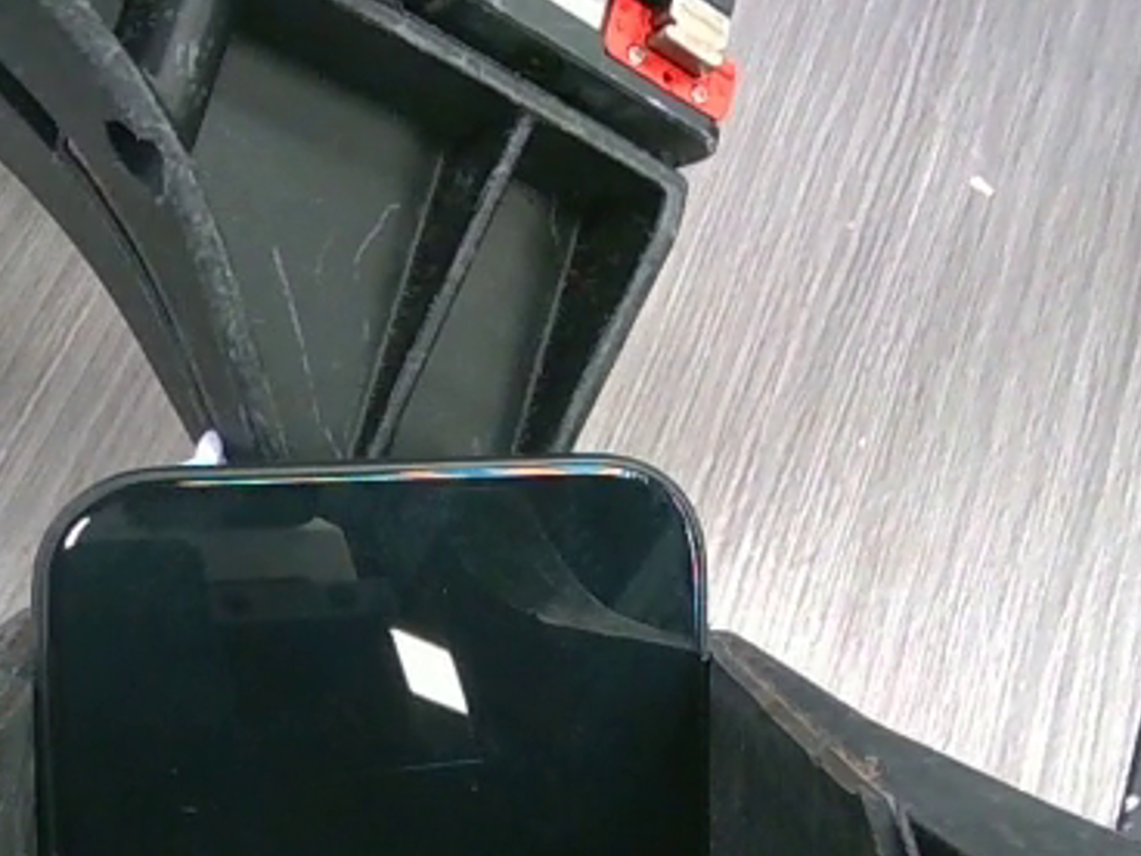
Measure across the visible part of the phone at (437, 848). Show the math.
Actual size ≈ 6.9 cm
Opposite edges: (41, 848), (705, 848)
Apparent size = 705 - 41 = 664 px
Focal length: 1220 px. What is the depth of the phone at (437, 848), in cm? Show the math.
Distance = focal length × actual size / apparent size = 1220 × 6.9 / 664 = 12.7 cm
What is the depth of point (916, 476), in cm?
37.3
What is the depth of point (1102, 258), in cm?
41.0
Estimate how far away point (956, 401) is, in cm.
38.4
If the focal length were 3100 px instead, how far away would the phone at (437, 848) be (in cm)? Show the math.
Distance = focal length × actual size / apparent size = 3100 × 6.9 / 664 = 32.2 cm
